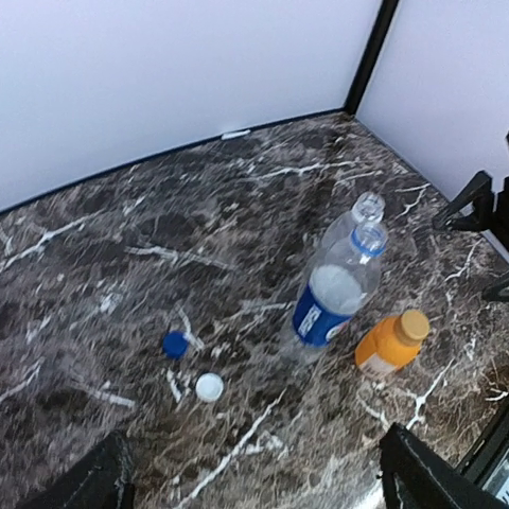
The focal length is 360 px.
An arrow in the image starts at the labelled bottle at 345,276 and ends at the white cap at 210,384. Ignoring vertical movement, which way does it point, right or left?
=> left
Someone faces the lens and wants the orange bottle at 389,347. Starting from the white cap at 210,384, which way should they reach, their left or right?
=> left
If the camera pans right, does the blue cap at 175,345 leave the frame later or earlier than whatever is at the centre right now?
=> earlier
